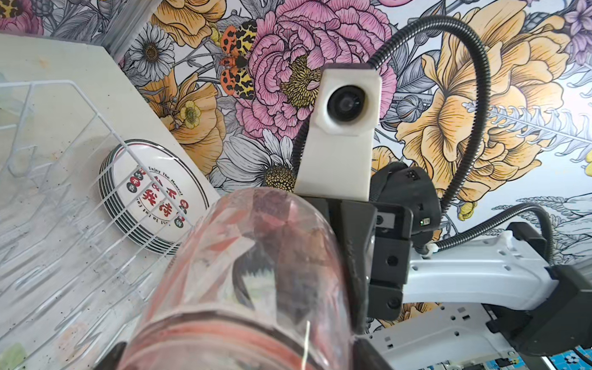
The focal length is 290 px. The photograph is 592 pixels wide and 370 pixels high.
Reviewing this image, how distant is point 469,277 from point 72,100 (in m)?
0.62

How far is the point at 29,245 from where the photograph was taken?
271mm

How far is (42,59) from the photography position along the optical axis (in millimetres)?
429

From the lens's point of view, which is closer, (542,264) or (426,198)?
(426,198)

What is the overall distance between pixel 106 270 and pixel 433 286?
0.39 m

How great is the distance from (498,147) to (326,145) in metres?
0.62

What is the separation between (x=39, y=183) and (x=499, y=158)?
0.82m

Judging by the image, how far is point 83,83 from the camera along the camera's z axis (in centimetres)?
48.3

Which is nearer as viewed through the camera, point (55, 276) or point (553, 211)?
point (55, 276)

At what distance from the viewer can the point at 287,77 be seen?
2.170ft

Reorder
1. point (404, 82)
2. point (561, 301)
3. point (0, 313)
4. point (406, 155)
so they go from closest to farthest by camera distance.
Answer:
point (0, 313)
point (561, 301)
point (404, 82)
point (406, 155)

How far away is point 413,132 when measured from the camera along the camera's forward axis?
67.9cm

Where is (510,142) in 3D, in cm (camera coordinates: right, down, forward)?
(41.6, -7.7, 67.1)

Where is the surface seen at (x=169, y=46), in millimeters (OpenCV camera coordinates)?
(-308, -314, 658)

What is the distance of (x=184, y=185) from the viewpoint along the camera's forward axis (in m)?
0.52

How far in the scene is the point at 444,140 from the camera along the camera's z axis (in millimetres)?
679

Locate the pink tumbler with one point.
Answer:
(242, 304)

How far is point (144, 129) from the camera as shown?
569 millimetres
